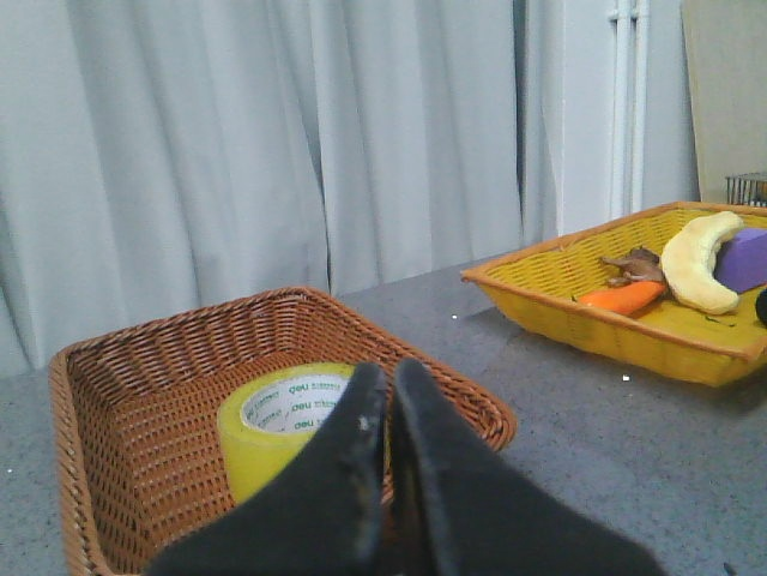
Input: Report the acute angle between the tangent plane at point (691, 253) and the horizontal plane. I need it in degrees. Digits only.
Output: 49
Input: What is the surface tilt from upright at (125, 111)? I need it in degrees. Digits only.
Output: 1
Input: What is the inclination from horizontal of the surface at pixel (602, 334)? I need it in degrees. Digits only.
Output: 57
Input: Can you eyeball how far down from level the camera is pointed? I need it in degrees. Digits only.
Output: 19
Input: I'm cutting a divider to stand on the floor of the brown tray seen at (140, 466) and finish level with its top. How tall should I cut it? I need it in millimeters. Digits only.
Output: 57
